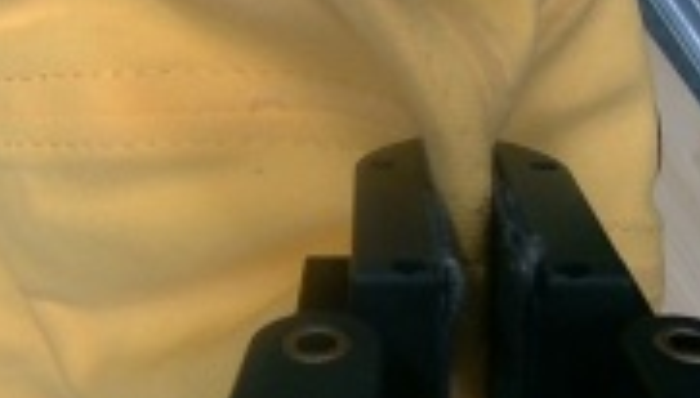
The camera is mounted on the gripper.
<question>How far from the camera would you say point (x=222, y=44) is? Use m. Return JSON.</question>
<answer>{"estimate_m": 0.127}</answer>
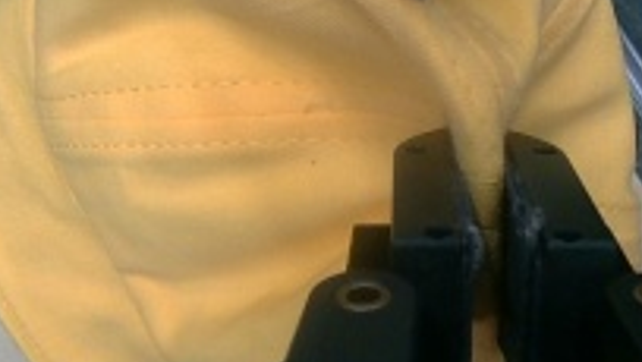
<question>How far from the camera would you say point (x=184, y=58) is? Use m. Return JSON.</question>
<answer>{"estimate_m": 0.133}</answer>
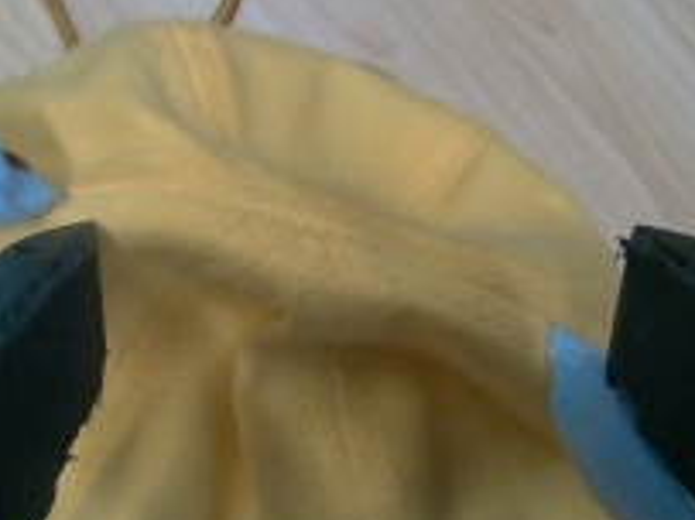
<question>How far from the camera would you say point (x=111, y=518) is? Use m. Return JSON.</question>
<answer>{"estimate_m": 0.130}</answer>
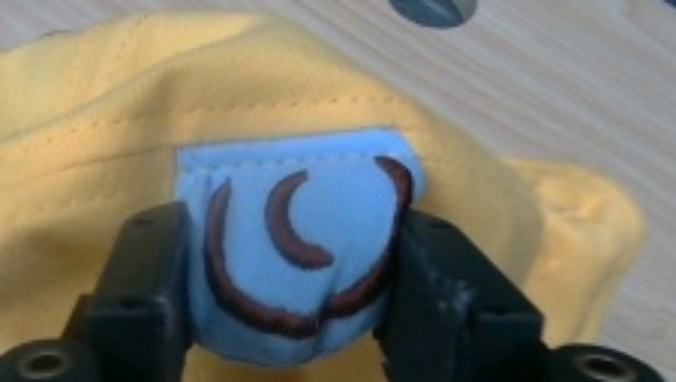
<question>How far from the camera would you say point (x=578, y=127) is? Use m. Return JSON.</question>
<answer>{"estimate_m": 0.341}</answer>
